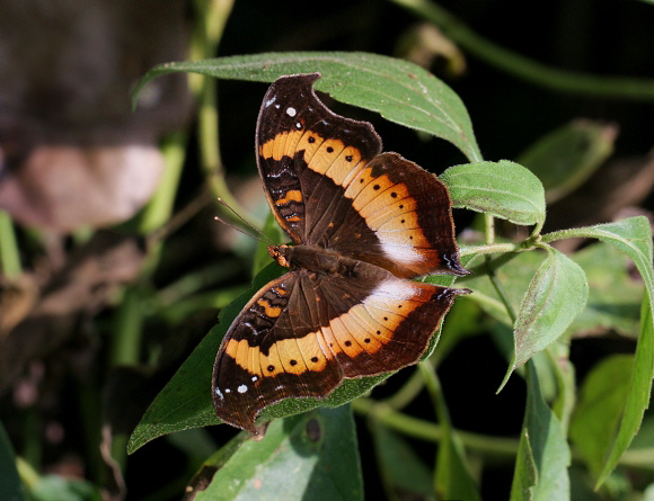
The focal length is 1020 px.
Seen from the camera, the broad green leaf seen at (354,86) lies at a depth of 15 cm.
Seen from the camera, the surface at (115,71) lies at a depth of 22 cm.
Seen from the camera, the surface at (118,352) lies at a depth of 23 cm.
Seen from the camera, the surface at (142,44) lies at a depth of 22 cm.
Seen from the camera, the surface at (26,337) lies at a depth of 22 cm.
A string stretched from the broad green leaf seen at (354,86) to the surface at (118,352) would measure 10 cm.
